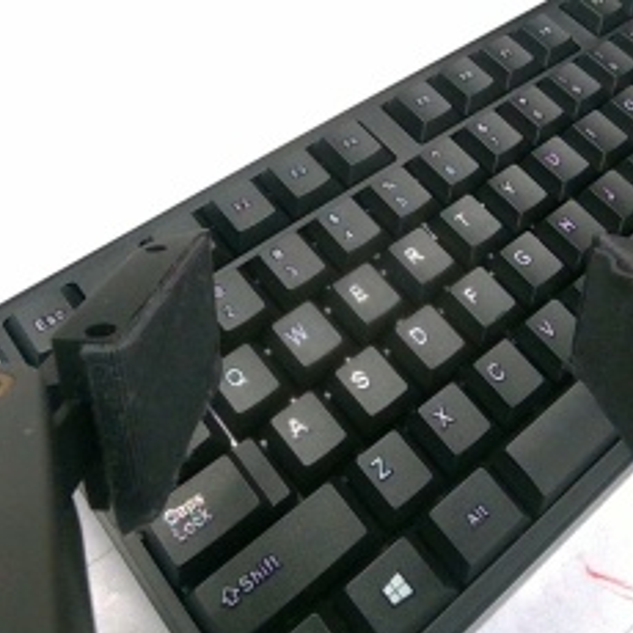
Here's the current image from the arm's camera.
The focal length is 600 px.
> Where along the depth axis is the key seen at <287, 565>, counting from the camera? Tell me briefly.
The key seen at <287, 565> sits 124 millimetres from the camera.
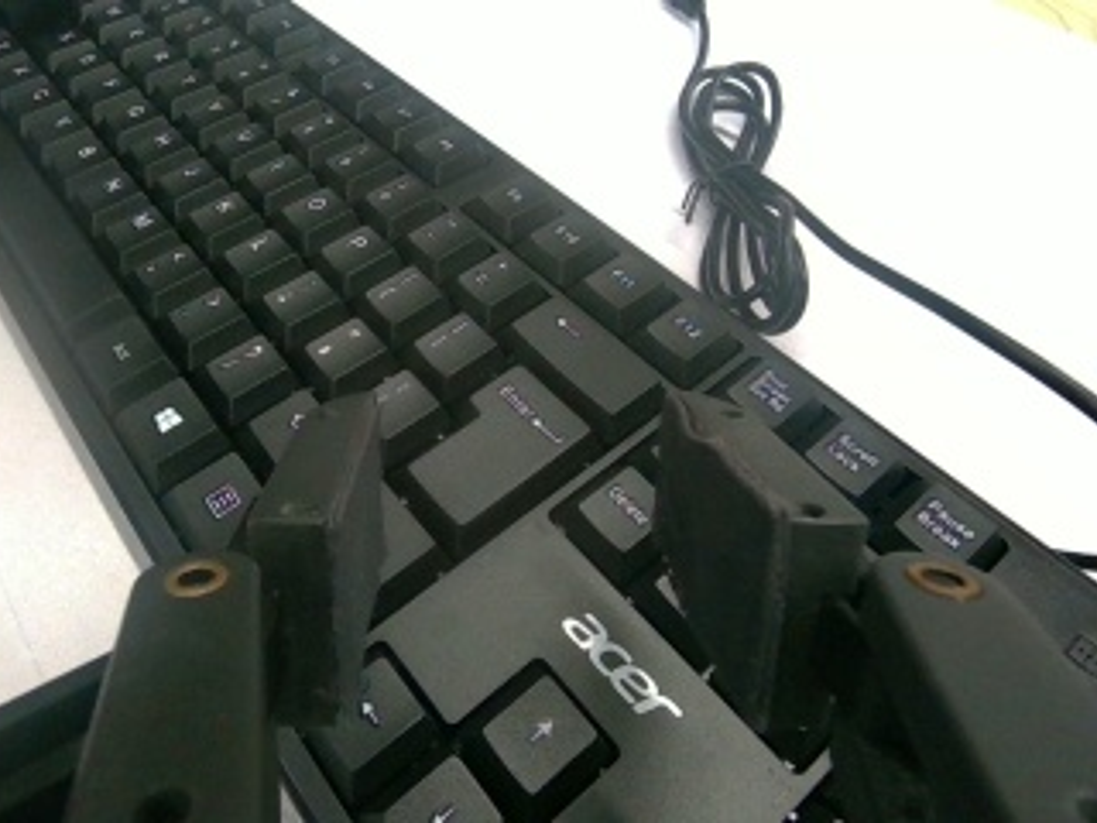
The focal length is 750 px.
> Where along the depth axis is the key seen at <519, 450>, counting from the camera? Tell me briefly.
The key seen at <519, 450> sits 144 millimetres from the camera.
